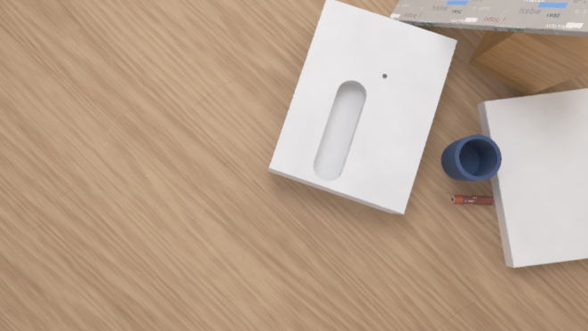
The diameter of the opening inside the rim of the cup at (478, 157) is 40 mm.
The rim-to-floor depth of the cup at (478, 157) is 44 mm.
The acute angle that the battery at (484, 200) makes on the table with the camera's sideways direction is 2°.
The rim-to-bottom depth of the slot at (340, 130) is 20 mm.
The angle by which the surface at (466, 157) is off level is 0°.
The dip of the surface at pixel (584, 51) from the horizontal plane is 0°.
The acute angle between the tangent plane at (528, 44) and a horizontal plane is 90°.
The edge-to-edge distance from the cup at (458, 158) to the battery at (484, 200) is 16 mm.
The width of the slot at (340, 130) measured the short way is 32 mm.
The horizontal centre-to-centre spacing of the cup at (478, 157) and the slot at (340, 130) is 150 mm.
